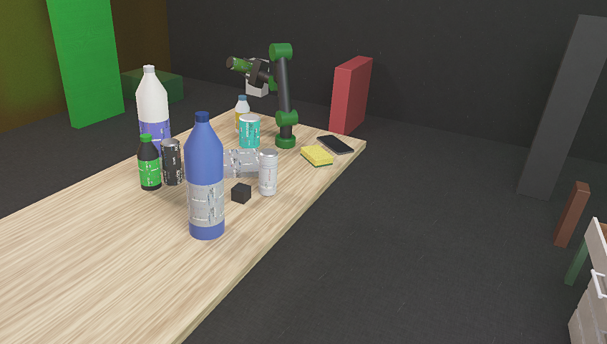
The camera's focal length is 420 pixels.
Question: Could you estimate how far pixel (x=262, y=127) is from the camera?
Answer: 1.7 m.

Question: Check which of the bottle near (x=204, y=180) and the block near (x=240, y=193) is farther from the camera.
Answer: Farther: the block

Question: In terms of depth, which comes first from the camera: pixel (x=140, y=239) or the phone near (x=335, y=145)?
Answer: Going with pixel (x=140, y=239).

Question: From this vantage point, how far off is pixel (x=419, y=310)?
Answer: The camera is 1.7 m from pixel (x=419, y=310).

